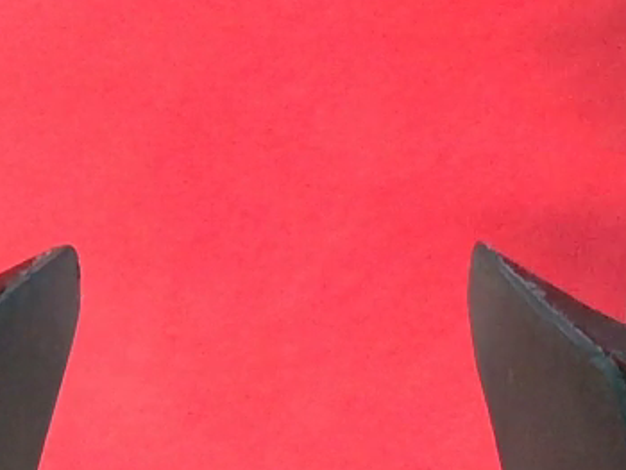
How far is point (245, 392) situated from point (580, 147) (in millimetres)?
166

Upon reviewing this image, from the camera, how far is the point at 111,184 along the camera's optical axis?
0.294 metres

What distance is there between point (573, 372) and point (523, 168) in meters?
0.166

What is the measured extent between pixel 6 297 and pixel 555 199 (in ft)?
0.637

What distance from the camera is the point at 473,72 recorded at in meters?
0.245

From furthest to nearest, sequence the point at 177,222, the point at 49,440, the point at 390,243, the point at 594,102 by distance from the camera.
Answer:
the point at 49,440 → the point at 177,222 → the point at 390,243 → the point at 594,102

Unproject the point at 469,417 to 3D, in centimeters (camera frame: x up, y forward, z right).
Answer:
(-7.0, 28.1, 6.1)

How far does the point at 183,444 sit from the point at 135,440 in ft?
0.079

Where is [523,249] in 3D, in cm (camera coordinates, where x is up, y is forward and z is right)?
(-0.5, 25.8, 7.6)

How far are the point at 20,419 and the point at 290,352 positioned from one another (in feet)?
0.588

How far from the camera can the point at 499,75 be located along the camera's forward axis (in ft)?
0.797

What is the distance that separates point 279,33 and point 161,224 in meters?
0.094

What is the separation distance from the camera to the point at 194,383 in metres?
0.309

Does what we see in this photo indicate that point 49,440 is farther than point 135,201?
Yes

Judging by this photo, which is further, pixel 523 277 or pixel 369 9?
pixel 369 9

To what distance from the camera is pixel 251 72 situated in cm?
26.5

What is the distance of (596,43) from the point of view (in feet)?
0.763

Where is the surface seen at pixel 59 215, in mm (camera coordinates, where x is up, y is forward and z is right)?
(9, 305, -111)

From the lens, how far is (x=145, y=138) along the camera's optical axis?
28.4cm

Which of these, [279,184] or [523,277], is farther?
[279,184]

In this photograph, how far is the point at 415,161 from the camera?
0.259 metres

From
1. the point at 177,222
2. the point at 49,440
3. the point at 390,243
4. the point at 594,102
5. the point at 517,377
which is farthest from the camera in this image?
the point at 49,440

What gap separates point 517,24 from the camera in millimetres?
237
